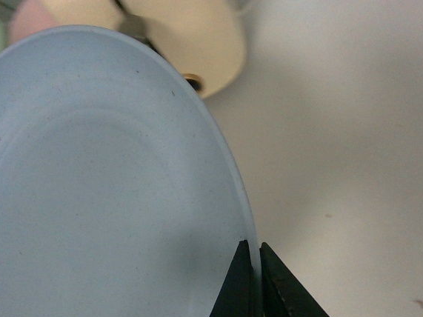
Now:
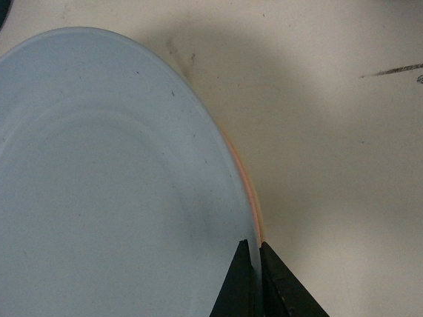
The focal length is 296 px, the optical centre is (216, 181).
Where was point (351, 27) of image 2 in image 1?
hidden
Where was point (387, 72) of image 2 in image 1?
hidden
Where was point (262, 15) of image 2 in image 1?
hidden
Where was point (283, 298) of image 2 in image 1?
on the gripper
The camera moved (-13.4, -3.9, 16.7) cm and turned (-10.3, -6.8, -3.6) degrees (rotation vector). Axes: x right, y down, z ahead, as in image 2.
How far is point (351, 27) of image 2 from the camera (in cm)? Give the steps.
In image 1: hidden, so can't triangulate
Depth ≈ 15.8 cm
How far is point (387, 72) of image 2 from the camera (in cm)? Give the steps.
In image 1: hidden, so can't triangulate
Depth ≈ 15.0 cm
